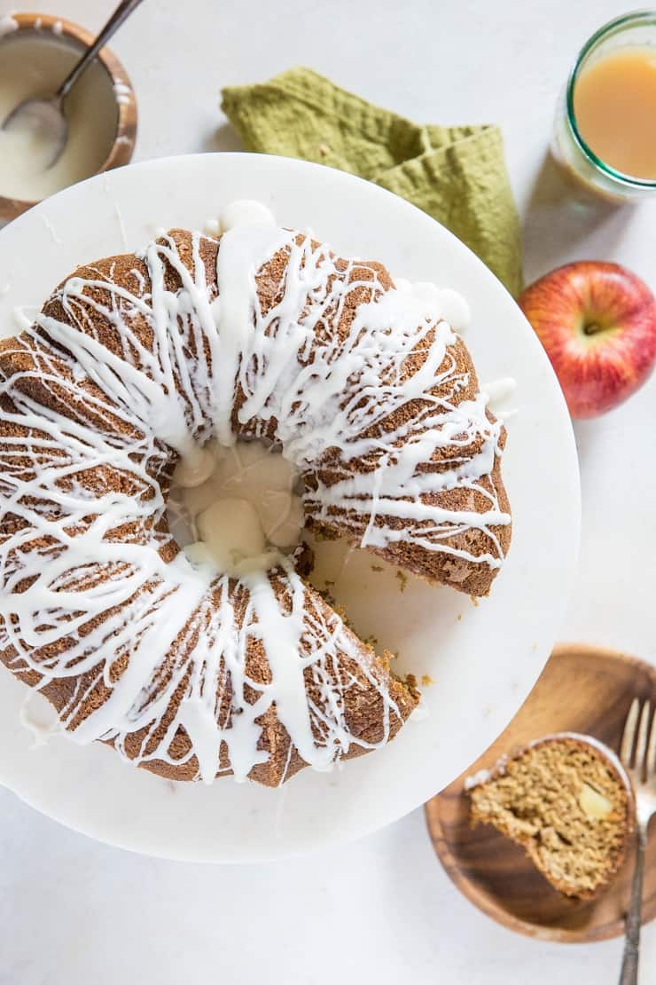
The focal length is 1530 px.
<question>To grasp the slice cut from cake at pixel (559, 809), what opening width is needed?
A) 9 cm B) 16 cm</question>
<answer>A</answer>
<question>How much distance separates the camera from the slice cut from cake at pixel (559, 809)?
A) 23 cm B) 55 cm C) 36 cm D) 83 cm</question>
<answer>D</answer>
